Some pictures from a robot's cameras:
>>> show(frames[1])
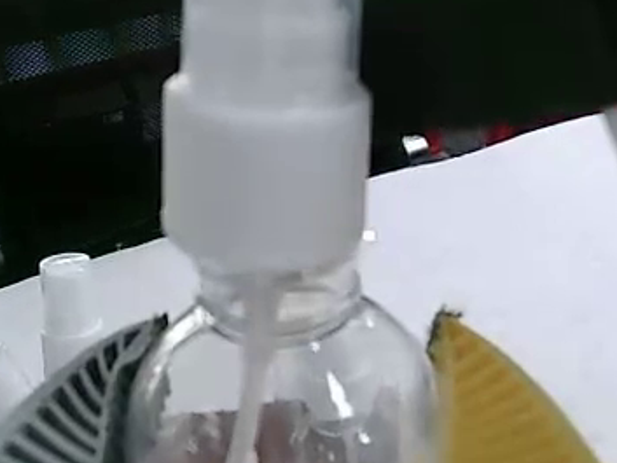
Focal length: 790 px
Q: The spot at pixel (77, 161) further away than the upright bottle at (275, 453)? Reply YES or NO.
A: YES
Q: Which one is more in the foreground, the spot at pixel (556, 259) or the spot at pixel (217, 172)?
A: the spot at pixel (217, 172)
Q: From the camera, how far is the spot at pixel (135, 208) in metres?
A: 0.709 meters
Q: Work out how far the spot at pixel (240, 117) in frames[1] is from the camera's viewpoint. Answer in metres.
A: 0.102 meters
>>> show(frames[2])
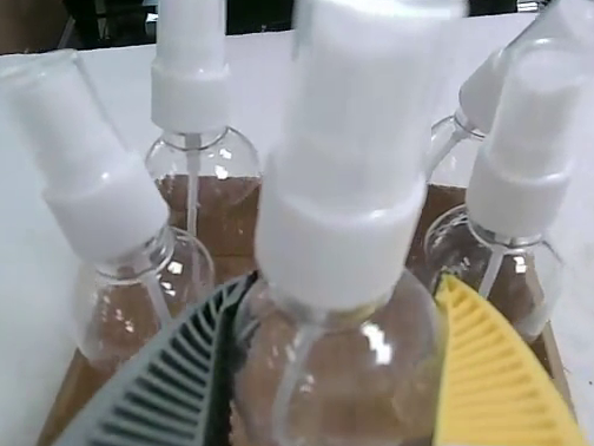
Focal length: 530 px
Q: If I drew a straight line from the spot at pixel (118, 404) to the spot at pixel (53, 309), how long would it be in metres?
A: 0.148 meters
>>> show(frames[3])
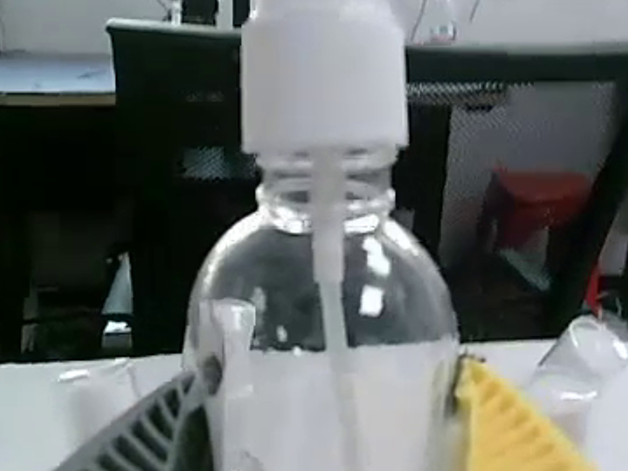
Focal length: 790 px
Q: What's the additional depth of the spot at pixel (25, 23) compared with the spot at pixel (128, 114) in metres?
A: 1.320 meters
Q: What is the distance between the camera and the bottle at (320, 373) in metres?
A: 0.108 meters
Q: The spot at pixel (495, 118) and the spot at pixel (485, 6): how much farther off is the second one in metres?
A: 1.439 meters
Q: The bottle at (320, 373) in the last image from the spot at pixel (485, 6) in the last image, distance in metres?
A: 2.122 meters
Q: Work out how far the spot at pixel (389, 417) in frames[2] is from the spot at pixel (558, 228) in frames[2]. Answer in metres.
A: 0.198 meters
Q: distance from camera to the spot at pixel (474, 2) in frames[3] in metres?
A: 2.079 meters
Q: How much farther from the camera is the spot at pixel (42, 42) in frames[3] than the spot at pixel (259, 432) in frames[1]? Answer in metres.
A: 1.823 meters
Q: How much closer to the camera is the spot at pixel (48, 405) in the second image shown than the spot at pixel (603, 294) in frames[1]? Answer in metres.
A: 0.231 meters
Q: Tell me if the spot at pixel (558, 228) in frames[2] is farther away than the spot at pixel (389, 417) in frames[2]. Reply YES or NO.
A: YES
